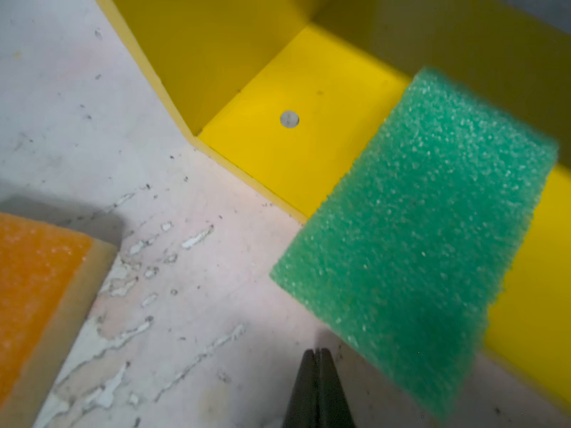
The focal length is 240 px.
In the comparison between pixel [77, 168] and the green sponge @ [410, 237], the closer to the camera is the green sponge @ [410, 237].
Of pixel [103, 23] and pixel [124, 324], the one with the larger depth is pixel [103, 23].
Measured from the camera, pixel [490, 409] is 0.09 m away.
The camera is separated from pixel [240, 287] by 0.11 m.
The camera is separated from pixel [490, 360] by 0.09 m.
The depth at pixel [230, 119] is 0.13 m.
Between pixel [230, 119] and the green sponge @ [410, 237], the distance is 0.10 m.
From pixel [124, 324] to pixel [490, 409] it is 0.16 m.
